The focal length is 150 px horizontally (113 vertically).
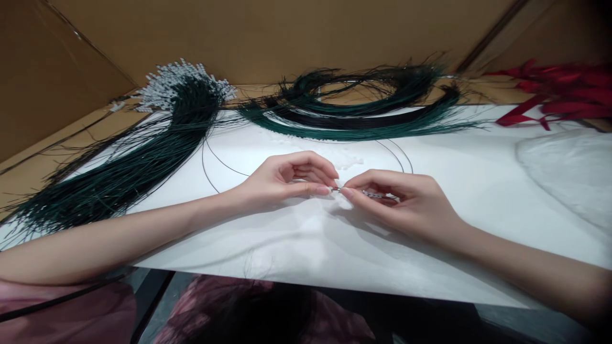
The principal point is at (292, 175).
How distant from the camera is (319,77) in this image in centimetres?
40.7

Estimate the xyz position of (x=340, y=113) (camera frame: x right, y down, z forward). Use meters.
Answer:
(0.101, -0.172, 0.317)

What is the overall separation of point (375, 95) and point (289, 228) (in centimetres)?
42.0

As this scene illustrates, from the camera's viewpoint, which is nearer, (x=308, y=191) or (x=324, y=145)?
(x=308, y=191)

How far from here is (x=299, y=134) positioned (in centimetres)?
29.0

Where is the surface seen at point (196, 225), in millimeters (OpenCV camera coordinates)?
(-105, 73, 164)

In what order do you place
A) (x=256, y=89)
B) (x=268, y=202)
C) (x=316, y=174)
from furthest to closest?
(x=256, y=89), (x=316, y=174), (x=268, y=202)

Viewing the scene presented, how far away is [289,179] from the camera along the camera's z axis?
199mm

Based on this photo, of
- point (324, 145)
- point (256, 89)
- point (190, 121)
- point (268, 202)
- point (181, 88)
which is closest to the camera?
point (268, 202)

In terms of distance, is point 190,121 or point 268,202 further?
point 190,121

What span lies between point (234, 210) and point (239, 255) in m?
0.067

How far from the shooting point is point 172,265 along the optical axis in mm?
166

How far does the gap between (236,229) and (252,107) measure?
351mm

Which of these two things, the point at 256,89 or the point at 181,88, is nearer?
the point at 181,88

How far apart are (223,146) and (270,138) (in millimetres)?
91

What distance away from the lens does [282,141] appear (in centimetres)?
28.4

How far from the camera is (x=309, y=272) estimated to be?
0.151m

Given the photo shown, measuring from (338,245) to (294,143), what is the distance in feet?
0.716

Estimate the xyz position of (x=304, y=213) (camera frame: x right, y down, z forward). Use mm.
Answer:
(16, 65, 192)

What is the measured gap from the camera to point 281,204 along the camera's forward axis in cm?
20.3

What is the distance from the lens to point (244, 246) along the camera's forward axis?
17.2 centimetres

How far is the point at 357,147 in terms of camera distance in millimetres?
256

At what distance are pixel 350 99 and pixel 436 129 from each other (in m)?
0.194
